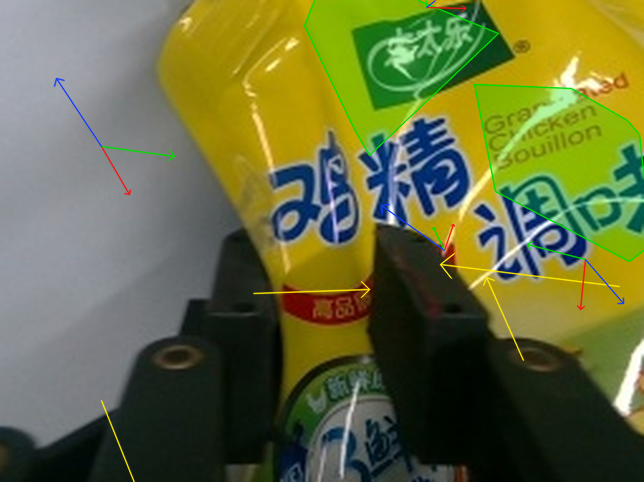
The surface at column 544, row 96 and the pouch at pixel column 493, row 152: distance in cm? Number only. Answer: 1.3
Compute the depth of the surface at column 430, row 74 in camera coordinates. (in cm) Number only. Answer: 9.9
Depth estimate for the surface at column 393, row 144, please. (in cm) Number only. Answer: 9.5
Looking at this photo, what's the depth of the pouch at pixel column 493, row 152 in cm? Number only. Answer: 9.6
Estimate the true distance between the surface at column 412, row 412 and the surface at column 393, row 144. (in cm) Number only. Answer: 4.4
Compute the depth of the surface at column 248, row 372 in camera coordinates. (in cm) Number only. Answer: 7.4
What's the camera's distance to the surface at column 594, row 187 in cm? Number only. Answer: 9.4
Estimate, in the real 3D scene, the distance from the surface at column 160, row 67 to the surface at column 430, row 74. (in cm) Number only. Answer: 4.8
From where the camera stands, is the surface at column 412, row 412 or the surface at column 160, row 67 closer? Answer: surface at column 412, row 412
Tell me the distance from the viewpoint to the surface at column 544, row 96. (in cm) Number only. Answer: 9.8
